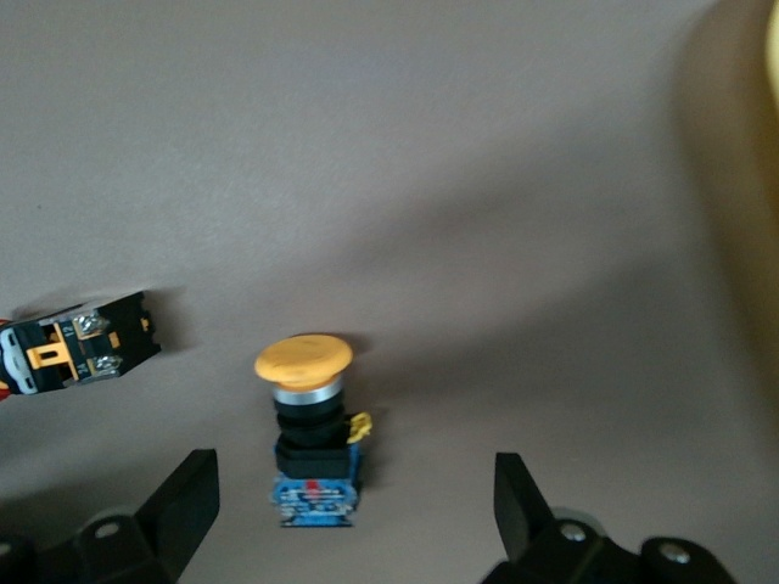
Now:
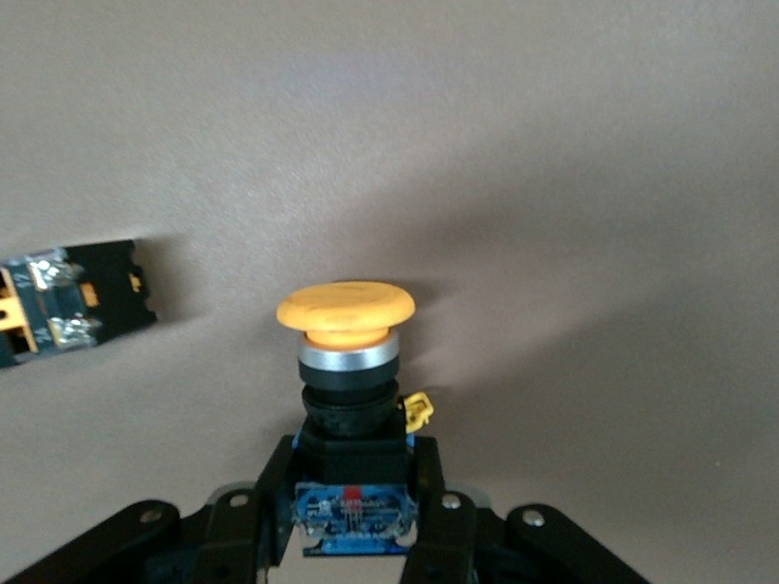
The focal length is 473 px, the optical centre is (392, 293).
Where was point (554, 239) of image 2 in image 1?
[455, 294]
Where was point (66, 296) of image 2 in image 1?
[98, 342]
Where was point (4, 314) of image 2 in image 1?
[55, 353]
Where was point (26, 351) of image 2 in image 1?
[70, 378]
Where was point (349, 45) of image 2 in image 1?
[301, 152]
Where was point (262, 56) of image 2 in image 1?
[236, 158]
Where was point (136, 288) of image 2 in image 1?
[146, 328]
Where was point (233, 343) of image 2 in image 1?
[219, 367]
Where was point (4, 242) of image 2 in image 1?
[49, 293]
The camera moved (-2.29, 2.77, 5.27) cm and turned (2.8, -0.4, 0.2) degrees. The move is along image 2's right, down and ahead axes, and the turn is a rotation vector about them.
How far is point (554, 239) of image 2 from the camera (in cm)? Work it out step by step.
In image 1: (455, 294)
Lens distortion: small
Corrected for the turn = (455, 294) rotated by (-2.8, 0.4, -0.2) degrees = (458, 317)
Parallax in x = 458 - 554 = -96 px
Pixels from centre = 458 - 392 = 66 px
Depth = (focal length * move right - pixels from centre * move ahead) / parallax = (473 * (-2.29) - 66 * 5.27) / (-96) = (-1083.17 - 347.82) / (-96) = -1430.99 / (-96) = 14.9 cm
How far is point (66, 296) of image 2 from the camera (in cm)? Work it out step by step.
In image 1: (98, 342)
Lens distortion: small
Corrected for the turn = (98, 342) rotated by (-2.8, 0.4, -0.2) degrees = (101, 366)
Parallax in y = 366 - 296 = 70 px
Pixels from centre = 366 - 293 = 73 px
Depth = (focal length * move down - pixels from centre * move ahead) / parallax = (473 * 2.77 - 73 * 5.27) / 70 = (1310.21 - 384.71) / 70 = 925.5 / 70 = 13.2 cm
